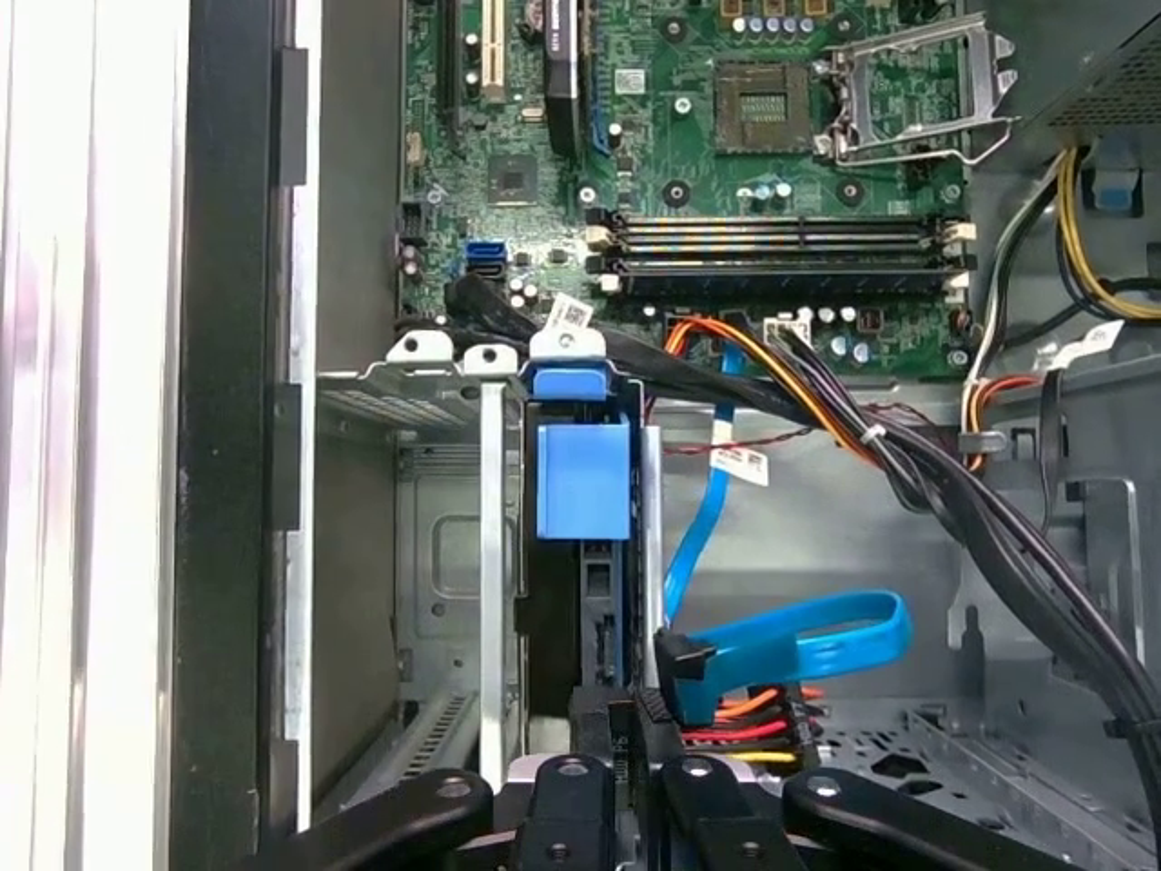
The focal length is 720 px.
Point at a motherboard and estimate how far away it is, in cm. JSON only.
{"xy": [630, 158], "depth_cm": 31.2}
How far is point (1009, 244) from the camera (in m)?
0.300
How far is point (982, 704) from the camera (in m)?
0.307
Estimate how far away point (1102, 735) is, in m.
0.235
